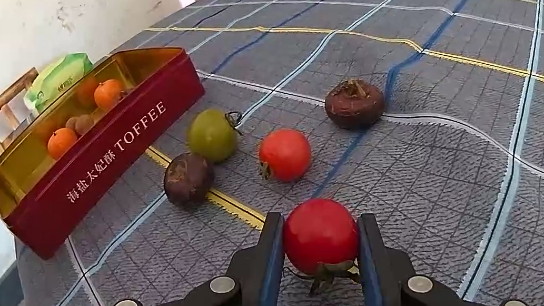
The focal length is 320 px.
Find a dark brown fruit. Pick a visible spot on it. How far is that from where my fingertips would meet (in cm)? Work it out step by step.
Where the fingertips would meet: pixel (322, 229), depth ≈ 12.9 cm
Dark brown fruit: pixel (355, 104), depth ≈ 21.2 cm
Ahead = object depth - fingertip depth = 21.2 - 12.9 = 8.3 cm
Right of the fingertips ≈ 2.2 cm
Down from the fingertips ≈ -6.0 cm
Distance = √(ahead² + right² + down²) = √(8.3² + 2.2² + (-6.0)²) = 10.5 cm
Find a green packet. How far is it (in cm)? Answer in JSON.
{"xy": [65, 71], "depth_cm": 41.2}
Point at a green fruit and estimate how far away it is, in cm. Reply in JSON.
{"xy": [211, 135], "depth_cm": 20.7}
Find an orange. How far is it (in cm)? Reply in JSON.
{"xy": [62, 137], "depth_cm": 27.4}
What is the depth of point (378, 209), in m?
0.161
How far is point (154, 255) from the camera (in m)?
0.174
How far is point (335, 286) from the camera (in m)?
0.137
